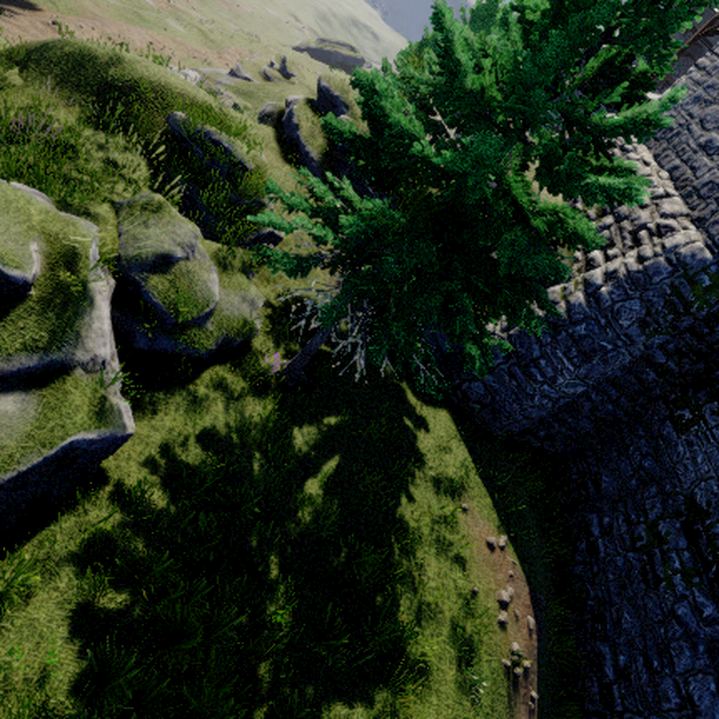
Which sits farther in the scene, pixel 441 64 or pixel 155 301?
pixel 155 301

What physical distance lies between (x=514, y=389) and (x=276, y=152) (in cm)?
1284

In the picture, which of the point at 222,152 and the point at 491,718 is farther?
the point at 222,152

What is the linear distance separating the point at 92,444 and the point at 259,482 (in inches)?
120

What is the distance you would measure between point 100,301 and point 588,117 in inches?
341

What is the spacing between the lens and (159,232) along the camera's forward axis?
11839 millimetres

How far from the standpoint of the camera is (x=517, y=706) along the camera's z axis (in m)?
11.3

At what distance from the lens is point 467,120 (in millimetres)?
15934

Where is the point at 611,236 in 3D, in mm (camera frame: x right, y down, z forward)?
(7968, -3933, 15806)

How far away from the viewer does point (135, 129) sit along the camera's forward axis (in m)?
15.0

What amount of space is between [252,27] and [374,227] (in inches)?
3028

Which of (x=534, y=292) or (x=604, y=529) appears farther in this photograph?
(x=604, y=529)

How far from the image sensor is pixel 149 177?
1429 centimetres

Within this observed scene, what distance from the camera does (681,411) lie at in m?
15.7

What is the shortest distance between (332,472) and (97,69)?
13.1 metres

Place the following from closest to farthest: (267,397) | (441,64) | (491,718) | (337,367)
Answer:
(441,64)
(491,718)
(267,397)
(337,367)

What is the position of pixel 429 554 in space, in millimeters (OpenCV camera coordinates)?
(1582, 4169, 11892)

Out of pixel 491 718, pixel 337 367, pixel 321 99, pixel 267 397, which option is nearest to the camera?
pixel 491 718

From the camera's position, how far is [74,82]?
14960 mm

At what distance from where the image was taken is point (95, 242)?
1000 centimetres

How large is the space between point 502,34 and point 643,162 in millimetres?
6858

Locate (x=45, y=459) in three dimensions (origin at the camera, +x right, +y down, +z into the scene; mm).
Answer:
(-4482, 1386, 8449)

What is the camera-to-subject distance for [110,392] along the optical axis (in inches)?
382
